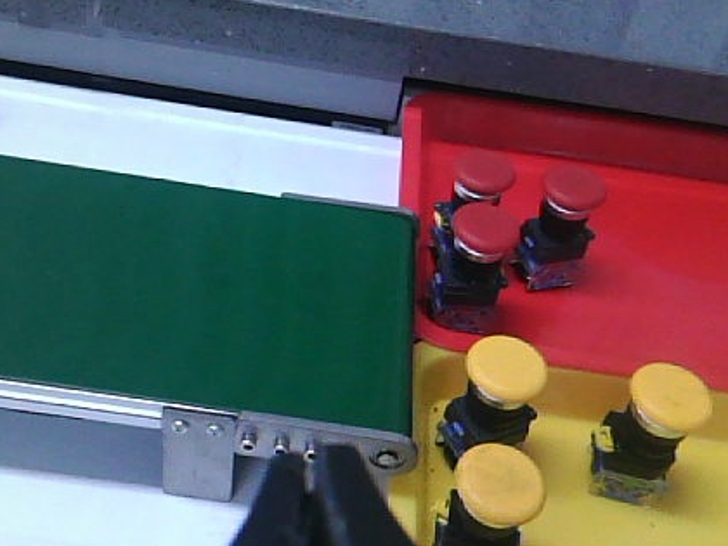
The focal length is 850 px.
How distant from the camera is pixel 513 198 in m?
0.611

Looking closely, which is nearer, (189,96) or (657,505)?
(657,505)

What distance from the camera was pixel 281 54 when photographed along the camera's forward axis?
23.71 inches

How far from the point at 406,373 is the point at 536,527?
0.105 meters

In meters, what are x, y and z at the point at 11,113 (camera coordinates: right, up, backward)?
(-0.255, 0.115, -0.606)

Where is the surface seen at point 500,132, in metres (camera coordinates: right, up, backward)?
(0.100, 0.104, -0.643)

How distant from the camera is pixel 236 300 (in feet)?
1.365

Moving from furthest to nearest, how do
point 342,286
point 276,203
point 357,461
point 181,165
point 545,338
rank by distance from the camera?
point 181,165 > point 545,338 > point 276,203 > point 342,286 > point 357,461

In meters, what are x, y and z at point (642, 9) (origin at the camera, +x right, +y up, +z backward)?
(0.202, 0.192, -0.644)

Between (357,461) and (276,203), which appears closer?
(357,461)

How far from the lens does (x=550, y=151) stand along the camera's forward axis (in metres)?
0.650

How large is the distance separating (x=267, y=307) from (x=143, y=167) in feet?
0.721

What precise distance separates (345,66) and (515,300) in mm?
217

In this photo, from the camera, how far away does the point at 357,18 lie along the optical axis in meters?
0.580

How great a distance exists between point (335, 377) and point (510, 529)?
0.100 metres

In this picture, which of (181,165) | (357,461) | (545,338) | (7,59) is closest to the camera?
(357,461)

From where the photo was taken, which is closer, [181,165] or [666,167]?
[181,165]

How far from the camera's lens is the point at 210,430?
37.4 centimetres

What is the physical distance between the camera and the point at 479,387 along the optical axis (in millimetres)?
395

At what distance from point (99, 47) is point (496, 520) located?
452 millimetres

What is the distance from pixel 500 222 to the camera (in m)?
0.471

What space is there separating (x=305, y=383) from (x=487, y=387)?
8.3 centimetres

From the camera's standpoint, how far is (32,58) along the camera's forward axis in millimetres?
631
